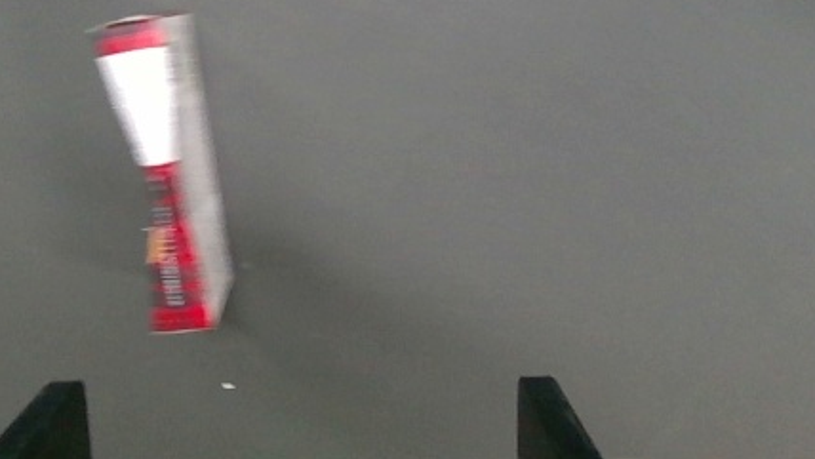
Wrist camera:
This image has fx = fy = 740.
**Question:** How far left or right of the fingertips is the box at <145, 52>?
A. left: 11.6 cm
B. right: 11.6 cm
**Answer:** A

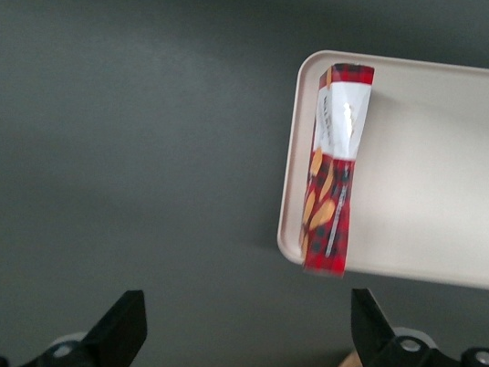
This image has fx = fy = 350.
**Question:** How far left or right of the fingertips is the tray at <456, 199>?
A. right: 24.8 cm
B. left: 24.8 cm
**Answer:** A

